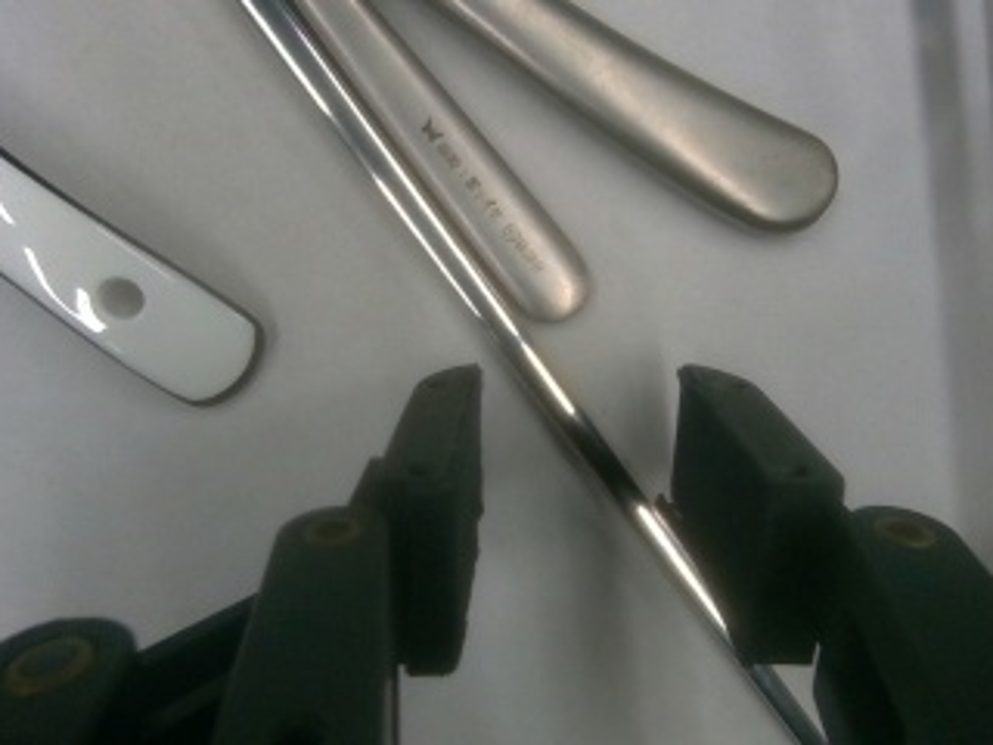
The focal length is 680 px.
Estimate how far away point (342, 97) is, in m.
0.11
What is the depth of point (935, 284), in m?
0.12
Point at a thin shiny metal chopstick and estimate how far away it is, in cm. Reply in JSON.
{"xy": [485, 311], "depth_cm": 11.3}
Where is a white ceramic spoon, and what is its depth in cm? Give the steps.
Pixel: (97, 280)
Opposite edges: (6, 273), (62, 195)
Apparent size = sqrt((62 - 6)^2 + (273 - 195)^2) = 96 px
True size: about 1.4 cm
Depth = focal length * true size / apparent size = 680 * 1.4 / 96 = 9.9 cm
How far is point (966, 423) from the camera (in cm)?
12.0
